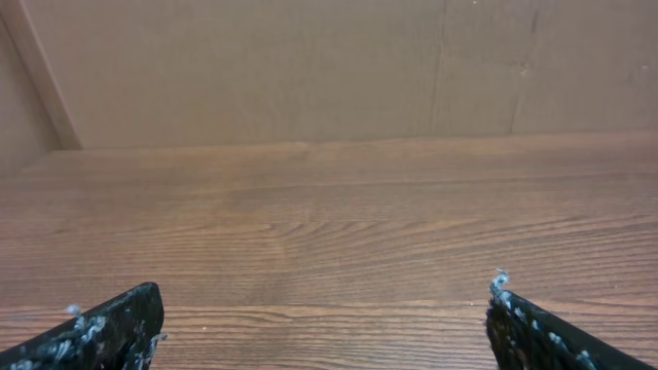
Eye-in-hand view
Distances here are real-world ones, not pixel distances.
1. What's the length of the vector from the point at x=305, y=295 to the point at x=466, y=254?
17.1 cm
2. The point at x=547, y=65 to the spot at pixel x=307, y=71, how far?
40.1 cm
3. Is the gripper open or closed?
Open
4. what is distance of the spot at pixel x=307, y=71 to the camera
56.8 cm
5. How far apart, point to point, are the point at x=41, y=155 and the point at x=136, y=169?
23.2 cm
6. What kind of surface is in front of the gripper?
It is a bare, brown surface with a wood grain.
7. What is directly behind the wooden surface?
A plain tan panel stands directly behind the wooden surface.
